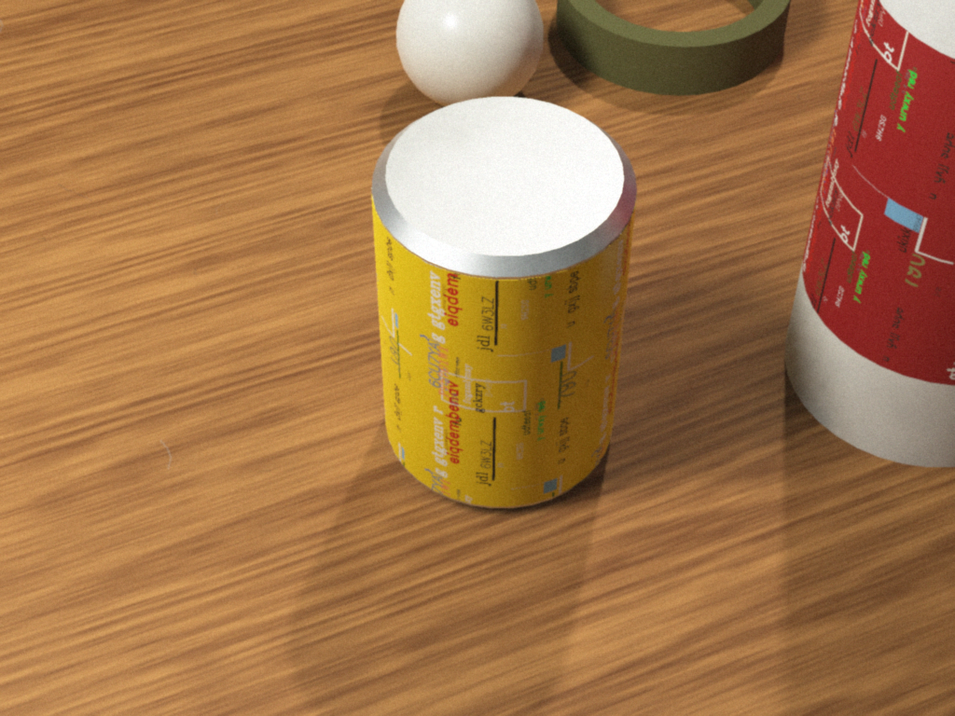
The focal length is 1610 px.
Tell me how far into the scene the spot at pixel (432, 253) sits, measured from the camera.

Maybe 42.9 cm.

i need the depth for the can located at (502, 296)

Around 43.1 cm.

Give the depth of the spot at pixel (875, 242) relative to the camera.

Around 46.5 cm.

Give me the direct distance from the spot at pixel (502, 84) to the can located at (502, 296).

Around 19.6 cm, point to point.

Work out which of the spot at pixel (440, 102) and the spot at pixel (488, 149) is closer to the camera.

The spot at pixel (488, 149).

